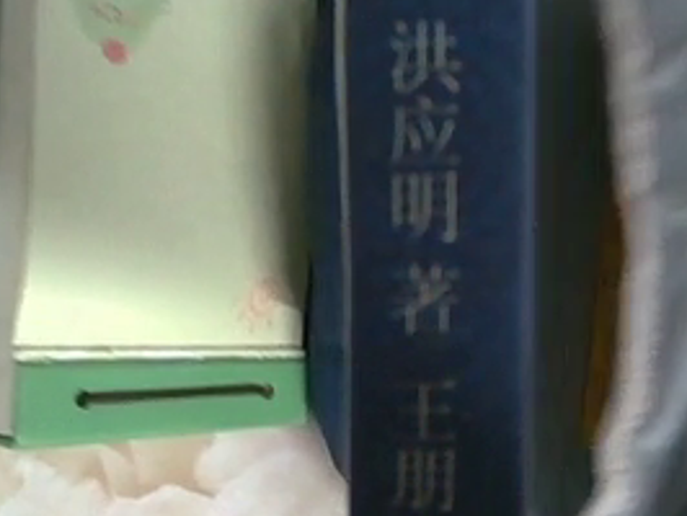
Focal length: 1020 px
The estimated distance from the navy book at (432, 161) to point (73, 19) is twenty-two centimetres.
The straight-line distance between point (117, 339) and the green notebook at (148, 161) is five centimetres.
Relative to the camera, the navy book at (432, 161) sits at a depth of five centimetres.
